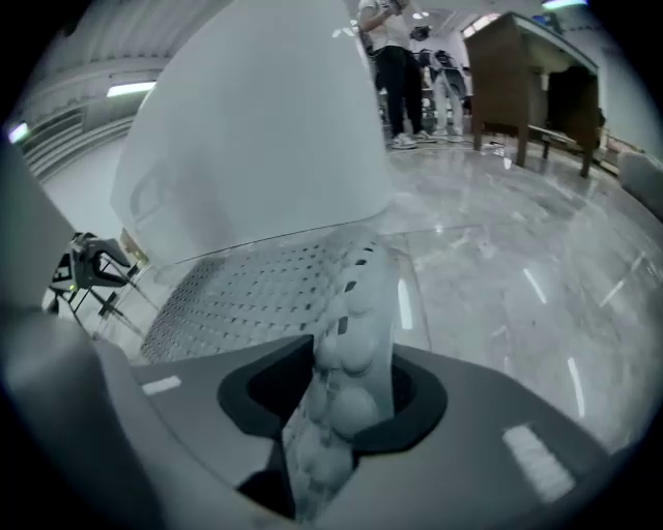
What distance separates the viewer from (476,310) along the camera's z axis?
0.487 feet

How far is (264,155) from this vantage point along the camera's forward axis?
0.987ft

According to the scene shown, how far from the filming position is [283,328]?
0.160 metres

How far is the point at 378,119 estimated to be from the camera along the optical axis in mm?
256

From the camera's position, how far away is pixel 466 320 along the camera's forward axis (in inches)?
5.71

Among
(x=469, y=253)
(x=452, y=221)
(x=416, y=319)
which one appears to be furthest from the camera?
(x=452, y=221)

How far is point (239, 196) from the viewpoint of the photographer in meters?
0.370

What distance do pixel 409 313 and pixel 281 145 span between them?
393 millimetres

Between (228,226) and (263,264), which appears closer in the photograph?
(263,264)

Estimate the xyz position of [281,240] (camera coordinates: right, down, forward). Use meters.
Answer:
(-0.145, -0.054, 0.411)

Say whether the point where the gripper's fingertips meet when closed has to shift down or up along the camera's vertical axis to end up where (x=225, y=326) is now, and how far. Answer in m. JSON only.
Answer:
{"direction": "down", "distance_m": 0.040}

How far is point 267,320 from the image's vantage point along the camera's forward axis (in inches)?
6.87

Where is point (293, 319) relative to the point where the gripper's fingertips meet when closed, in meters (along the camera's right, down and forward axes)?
(-0.039, 0.014, 0.061)

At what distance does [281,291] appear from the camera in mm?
207

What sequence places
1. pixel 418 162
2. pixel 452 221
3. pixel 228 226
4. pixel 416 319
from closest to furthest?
pixel 416 319 < pixel 452 221 < pixel 228 226 < pixel 418 162

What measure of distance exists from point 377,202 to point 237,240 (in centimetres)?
44.6

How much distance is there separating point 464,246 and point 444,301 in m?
0.121

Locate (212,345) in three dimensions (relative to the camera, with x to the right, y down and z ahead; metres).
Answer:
(-0.164, 0.115, 0.164)

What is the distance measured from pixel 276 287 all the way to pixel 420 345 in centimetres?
19.7

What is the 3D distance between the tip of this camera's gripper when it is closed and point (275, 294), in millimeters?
125

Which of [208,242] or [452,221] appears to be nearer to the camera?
[452,221]

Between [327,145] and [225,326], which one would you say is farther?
[327,145]

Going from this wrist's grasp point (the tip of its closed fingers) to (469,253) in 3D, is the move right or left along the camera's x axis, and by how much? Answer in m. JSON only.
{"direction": "right", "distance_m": 0.227}

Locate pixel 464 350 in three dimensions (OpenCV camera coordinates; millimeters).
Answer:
(139, 96, 124)

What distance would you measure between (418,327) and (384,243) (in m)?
0.162

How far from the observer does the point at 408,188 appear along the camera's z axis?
17.00 inches

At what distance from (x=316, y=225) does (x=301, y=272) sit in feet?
0.699
